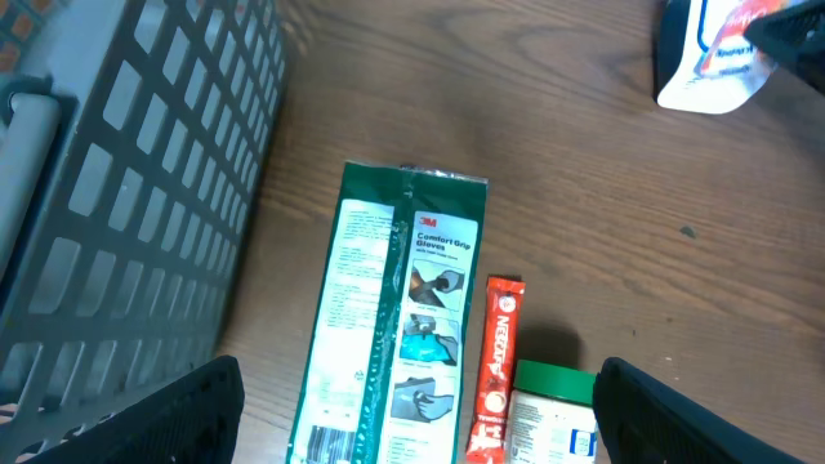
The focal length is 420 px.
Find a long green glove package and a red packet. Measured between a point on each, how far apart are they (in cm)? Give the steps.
Long green glove package: at (377, 416), depth ≈ 33.9 cm
Red packet: at (505, 289), depth ≈ 38.1 cm
Gap in the image plane ≈ 15.0 cm
Depth gap = 38.1 - 33.9 = 4.2 cm
Total distance = √(gap in the image plane² + depth gap²) = √(15.0² + 4.2²) = 15.6 cm
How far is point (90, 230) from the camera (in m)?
0.156
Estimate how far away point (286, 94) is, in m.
0.425
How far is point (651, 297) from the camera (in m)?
0.393
